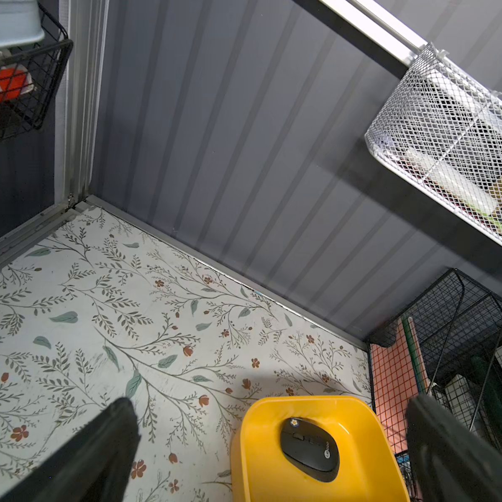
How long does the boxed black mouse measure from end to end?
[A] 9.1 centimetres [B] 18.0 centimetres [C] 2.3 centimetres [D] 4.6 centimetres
[A] 9.1 centimetres
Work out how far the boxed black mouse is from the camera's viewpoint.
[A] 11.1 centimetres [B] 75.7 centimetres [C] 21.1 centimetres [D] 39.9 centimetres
[D] 39.9 centimetres
